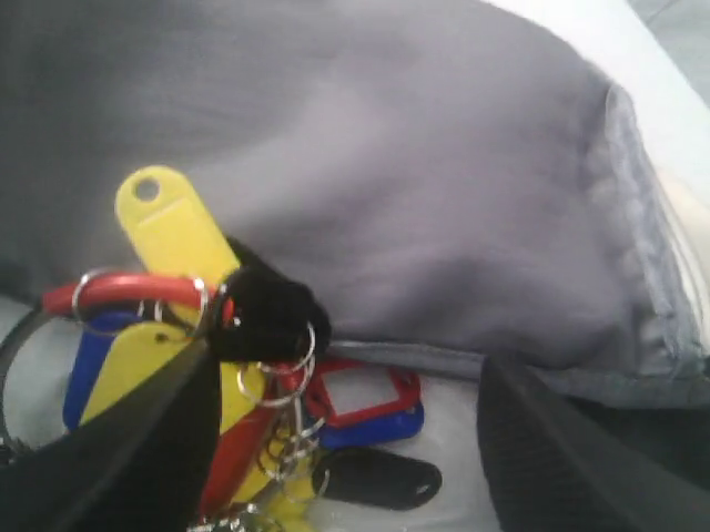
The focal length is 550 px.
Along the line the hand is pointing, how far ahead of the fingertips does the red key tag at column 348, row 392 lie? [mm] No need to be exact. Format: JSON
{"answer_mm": 58}
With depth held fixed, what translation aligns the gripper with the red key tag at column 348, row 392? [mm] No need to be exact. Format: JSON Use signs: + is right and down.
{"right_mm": -1, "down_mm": 43}
